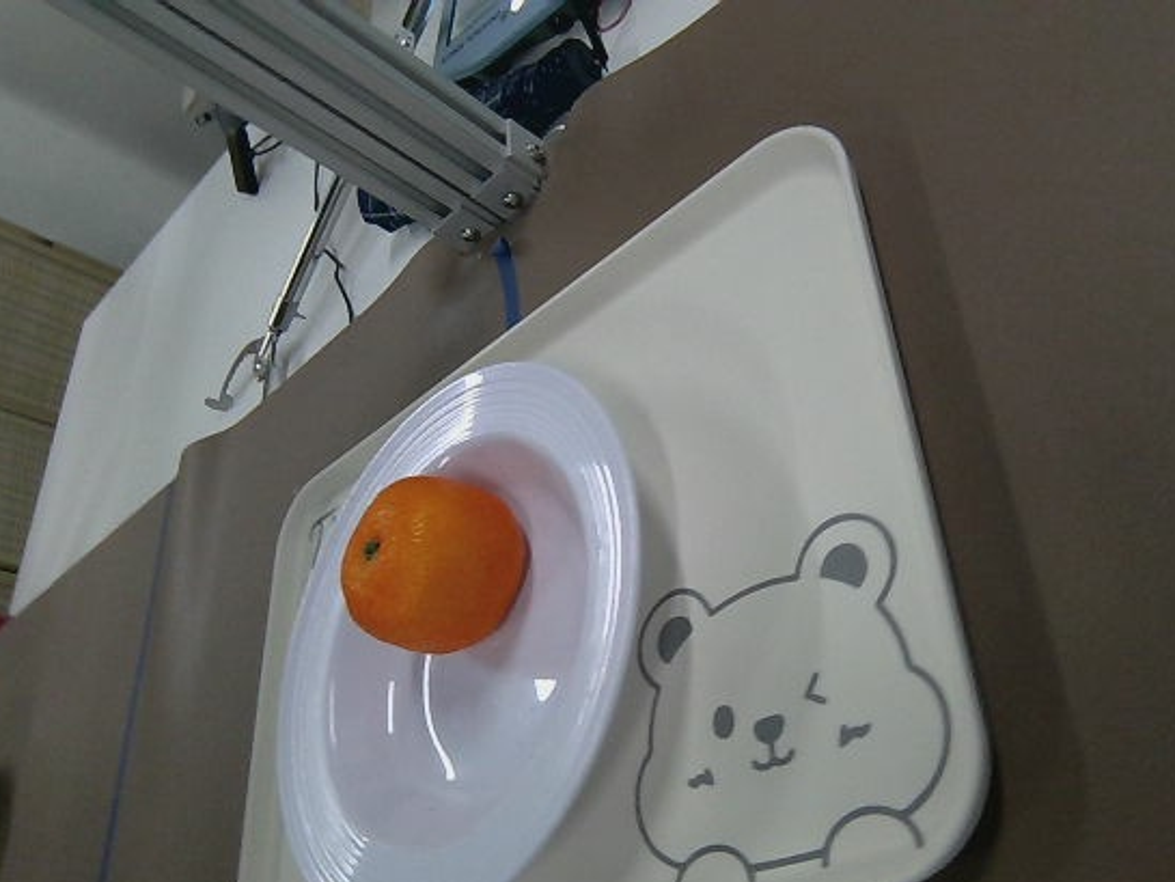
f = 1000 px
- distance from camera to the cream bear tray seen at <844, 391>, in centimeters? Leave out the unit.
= 32.8
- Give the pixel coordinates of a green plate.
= no green plate in this image
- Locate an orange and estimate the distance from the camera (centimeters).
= <432, 566>, 38.0 centimetres
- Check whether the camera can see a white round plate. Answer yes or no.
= yes
